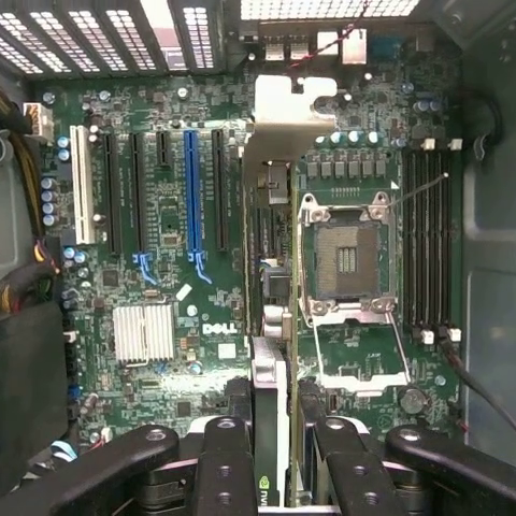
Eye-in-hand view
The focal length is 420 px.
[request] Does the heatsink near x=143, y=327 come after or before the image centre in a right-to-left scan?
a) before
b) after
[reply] b
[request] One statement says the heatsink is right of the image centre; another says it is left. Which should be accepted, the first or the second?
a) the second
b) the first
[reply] a
